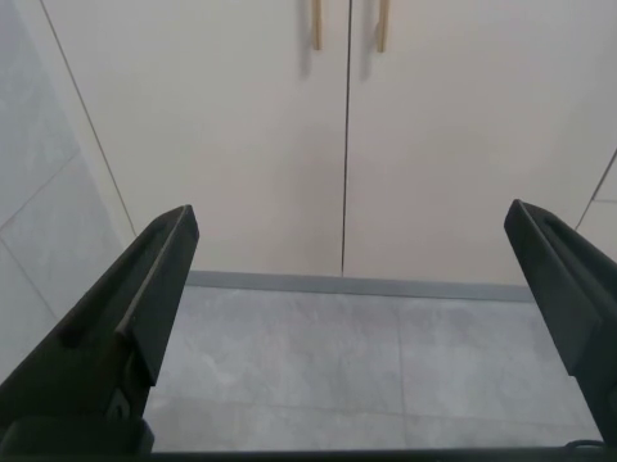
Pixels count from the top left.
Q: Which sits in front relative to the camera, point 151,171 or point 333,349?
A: point 151,171
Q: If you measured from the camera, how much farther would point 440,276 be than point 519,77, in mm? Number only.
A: 290
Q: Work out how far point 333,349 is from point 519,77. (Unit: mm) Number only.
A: 609
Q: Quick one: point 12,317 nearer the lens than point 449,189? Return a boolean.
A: True
